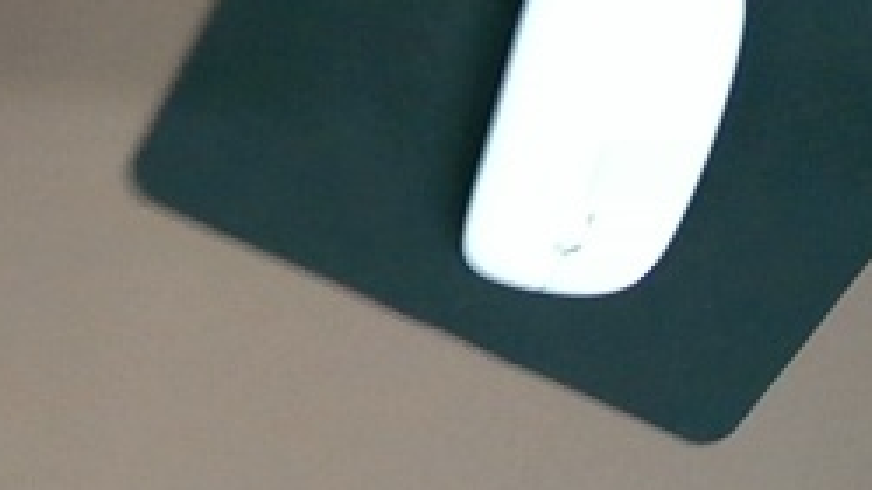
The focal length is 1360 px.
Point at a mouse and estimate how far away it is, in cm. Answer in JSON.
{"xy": [632, 12], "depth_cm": 35.8}
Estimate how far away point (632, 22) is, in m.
0.359
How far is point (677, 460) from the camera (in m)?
0.436
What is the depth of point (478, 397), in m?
0.428
